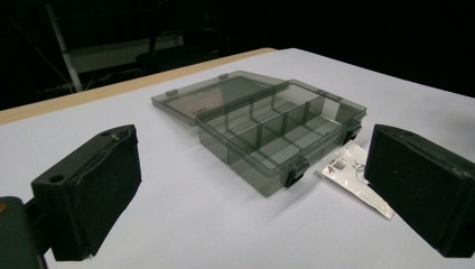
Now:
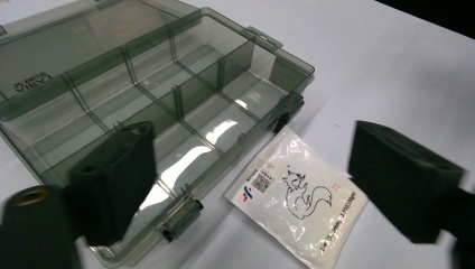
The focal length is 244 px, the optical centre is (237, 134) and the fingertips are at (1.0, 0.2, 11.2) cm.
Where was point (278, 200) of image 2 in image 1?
[351, 175]
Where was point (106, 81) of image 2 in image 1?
[239, 113]
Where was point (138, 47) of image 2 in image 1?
[258, 96]
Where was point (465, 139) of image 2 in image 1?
out of view
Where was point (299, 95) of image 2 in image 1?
[357, 121]
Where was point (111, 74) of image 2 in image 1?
[242, 110]
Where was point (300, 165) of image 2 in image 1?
[363, 160]
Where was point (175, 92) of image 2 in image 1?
[284, 115]
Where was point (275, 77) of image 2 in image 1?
[338, 117]
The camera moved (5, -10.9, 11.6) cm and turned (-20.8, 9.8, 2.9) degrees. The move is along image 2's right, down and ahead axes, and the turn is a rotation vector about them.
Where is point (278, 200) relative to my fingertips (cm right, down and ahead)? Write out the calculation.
Same point in image 1: (351, 175)
Lens distortion: small
With the camera's turn undone = (351, 175) rotated by (20.8, -9.8, -2.9) degrees = (304, 81)
Shift in y = 81 − 200 = -119 px
Pixels from centre = 81 − 134 = -53 px
Depth = (focal length × move down − pixels from centre × move ahead) ÷ shift = (244 × (-10.9) − (-53) × 11.6) ÷ (-119) = (-2659.6 − (-614.8)) ÷ (-119) = -2044.8 ÷ (-119) = 17.2 cm
Right of the camera = (x − centre x) × depth ÷ focal length = (278 − 237) × 17.2 ÷ 244 = 2.9 cm
Down from the camera = (y − centre y) × depth ÷ focal length = (200 − 134) × 17.2 ÷ 244 = 4.7 cm
From the fingertips = (right, down, depth) − fingertips = (2.9, 4.7, 17.2) − (1.0, 0.2, 11.2) = (1.9, 4.5, 6.0) cm
Between the fingers? no
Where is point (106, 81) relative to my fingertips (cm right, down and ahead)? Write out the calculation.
Same point in image 1: (239, 113)
Lens distortion: small
With the camera's turn undone = (239, 113) rotated by (20.8, -9.8, -2.9) degrees = (191, 16)
Shift in x = 191 − 106 = 85 px
Pixels from centre = 191 − 237 = -46 px
Depth = (focal length × move right − pixels from centre × move ahead) ÷ shift = (244 × 5 − (-46) × 11.6) ÷ 85 = (1220 − (-533.6)) ÷ 85 = 1753.6 ÷ 85 = 20.6 cm
Right of the camera = (x − centre x) × depth ÷ focal length = (106 − 237) × 20.6 ÷ 244 = -11.1 cm
Down from the camera = (y − centre y) × depth ÷ focal length = (81 − 134) × 20.6 ÷ 244 = -4.5 cm
From the fingertips = (right, down, depth) − fingertips = (-11.1, -4.5, 20.6) − (1.0, 0.2, 11.2) = (-12.1, -4.7, 9.4) cm
Between the fingers? no
